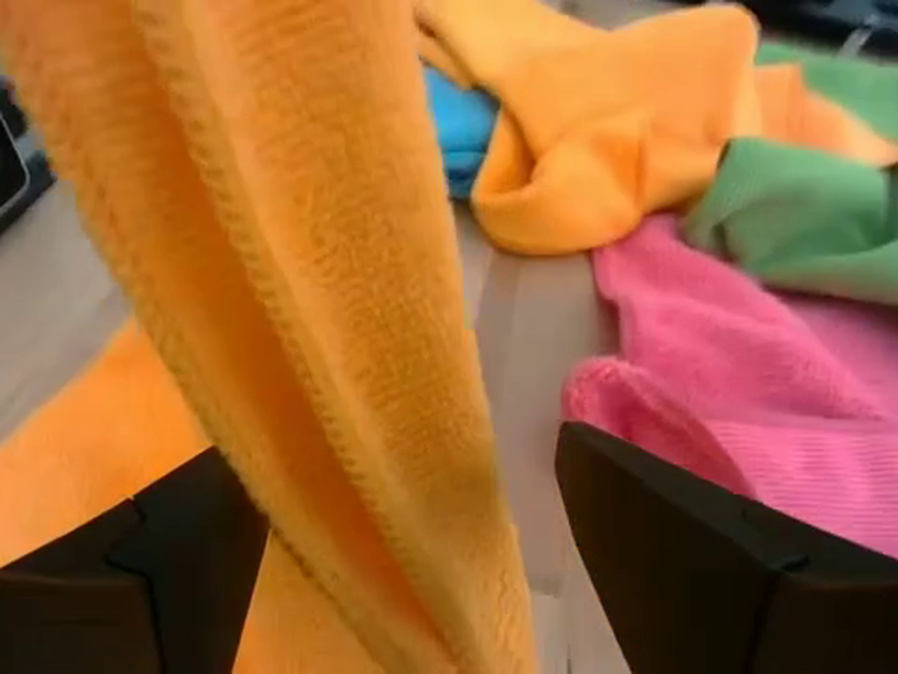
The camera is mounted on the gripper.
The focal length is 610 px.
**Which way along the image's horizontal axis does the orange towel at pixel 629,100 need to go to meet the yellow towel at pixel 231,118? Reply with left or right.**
left

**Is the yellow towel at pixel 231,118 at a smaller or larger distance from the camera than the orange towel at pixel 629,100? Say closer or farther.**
closer

